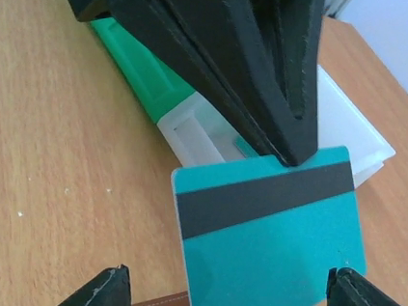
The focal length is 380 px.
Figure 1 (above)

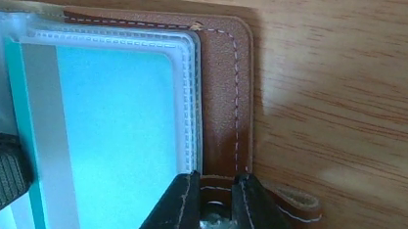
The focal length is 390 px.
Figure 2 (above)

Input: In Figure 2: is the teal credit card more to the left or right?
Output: left
